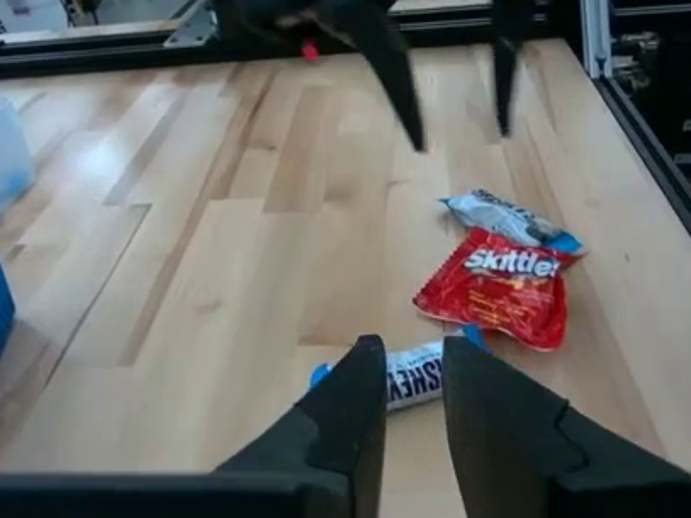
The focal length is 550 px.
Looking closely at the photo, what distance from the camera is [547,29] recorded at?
22.99 inches

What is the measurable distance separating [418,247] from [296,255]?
0.077 m

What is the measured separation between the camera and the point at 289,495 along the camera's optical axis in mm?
34

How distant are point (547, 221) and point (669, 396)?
0.400ft

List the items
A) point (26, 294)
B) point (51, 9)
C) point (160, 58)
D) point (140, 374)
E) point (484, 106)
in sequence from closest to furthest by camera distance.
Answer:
point (140, 374), point (26, 294), point (484, 106), point (160, 58), point (51, 9)

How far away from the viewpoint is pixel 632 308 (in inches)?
11.24

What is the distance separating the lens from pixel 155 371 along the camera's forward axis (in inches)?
11.48

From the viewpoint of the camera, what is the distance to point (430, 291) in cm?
30.2

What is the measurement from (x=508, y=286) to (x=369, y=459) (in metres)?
0.238

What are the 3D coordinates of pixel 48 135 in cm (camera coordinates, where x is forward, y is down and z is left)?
(53.3, -11.8, 28.3)

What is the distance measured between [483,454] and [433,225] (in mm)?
289

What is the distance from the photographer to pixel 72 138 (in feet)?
1.709

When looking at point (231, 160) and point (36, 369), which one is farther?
point (231, 160)

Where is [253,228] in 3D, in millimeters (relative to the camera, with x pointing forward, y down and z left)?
(379, -21, 62)

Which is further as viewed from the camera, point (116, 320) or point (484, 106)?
point (484, 106)

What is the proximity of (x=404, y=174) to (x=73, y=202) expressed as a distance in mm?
256

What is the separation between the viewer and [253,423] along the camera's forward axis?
25.9 centimetres

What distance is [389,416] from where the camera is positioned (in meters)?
0.253

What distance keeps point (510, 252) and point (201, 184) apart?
9.79 inches

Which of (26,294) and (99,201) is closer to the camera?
(26,294)

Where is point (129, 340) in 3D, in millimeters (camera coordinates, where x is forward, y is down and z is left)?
(311, 46, 120)

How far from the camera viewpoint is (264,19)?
0.858 feet

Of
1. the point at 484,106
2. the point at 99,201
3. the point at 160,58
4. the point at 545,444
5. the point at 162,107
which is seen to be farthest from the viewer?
the point at 160,58
